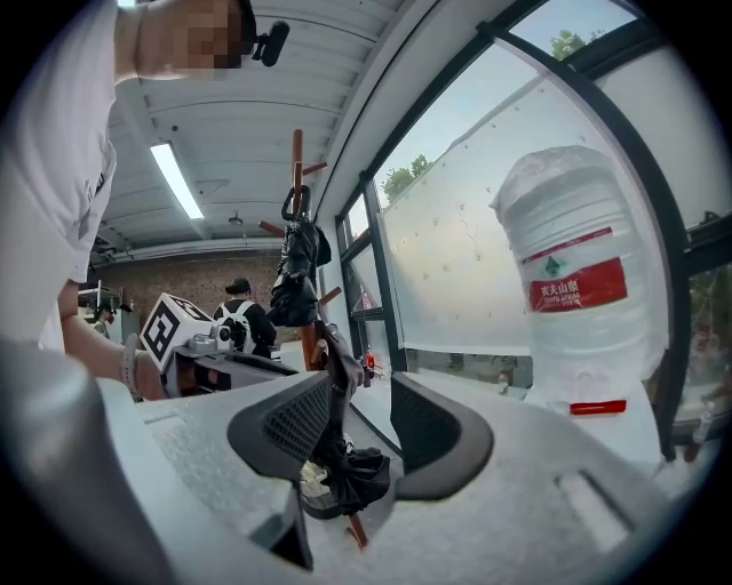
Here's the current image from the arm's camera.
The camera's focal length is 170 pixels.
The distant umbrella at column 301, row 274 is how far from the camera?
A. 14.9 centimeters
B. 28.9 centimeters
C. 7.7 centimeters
B
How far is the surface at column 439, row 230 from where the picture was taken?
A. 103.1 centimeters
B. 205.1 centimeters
A
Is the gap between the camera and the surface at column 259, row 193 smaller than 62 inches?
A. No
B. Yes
A
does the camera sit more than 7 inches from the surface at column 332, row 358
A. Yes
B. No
A
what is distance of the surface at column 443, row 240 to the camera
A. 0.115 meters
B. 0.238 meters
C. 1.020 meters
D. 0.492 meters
C
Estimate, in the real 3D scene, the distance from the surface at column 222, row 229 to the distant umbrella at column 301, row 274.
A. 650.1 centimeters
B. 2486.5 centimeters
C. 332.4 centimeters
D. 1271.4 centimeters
C
